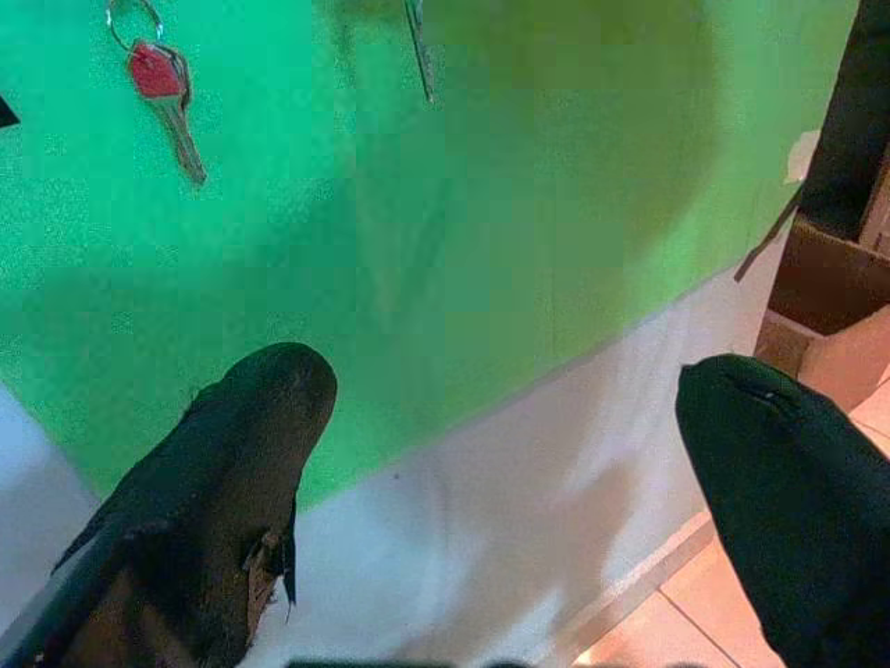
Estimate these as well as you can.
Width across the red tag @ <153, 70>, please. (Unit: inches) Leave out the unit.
0.6
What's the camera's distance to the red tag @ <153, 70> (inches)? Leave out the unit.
8.1
